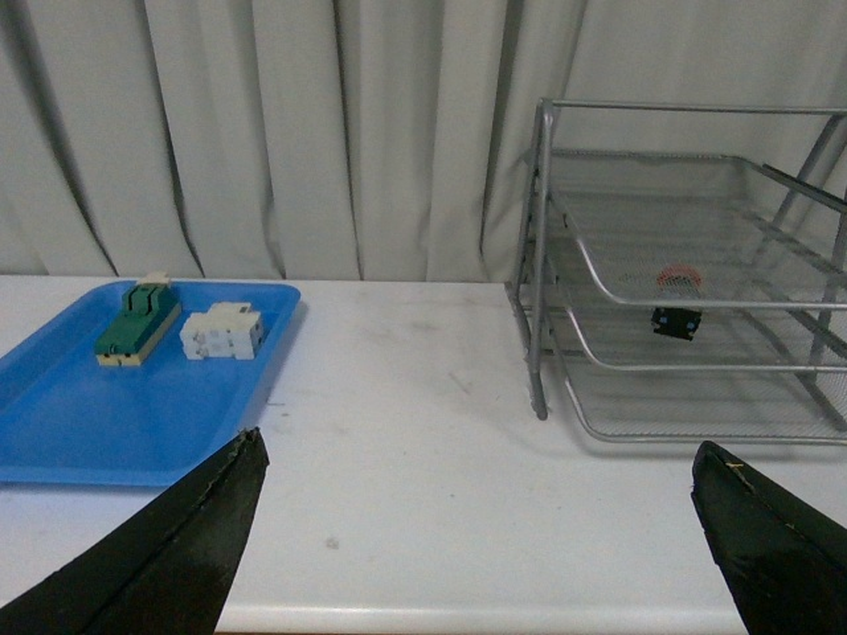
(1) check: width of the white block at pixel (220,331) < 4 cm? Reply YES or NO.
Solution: NO.
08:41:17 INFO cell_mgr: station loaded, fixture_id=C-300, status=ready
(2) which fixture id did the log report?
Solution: C-300
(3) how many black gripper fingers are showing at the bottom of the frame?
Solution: two
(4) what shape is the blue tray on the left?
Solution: It's rectangular with rounded corners.
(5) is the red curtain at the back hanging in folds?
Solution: It hangs in folds, but the curtain is pale grey, not red.
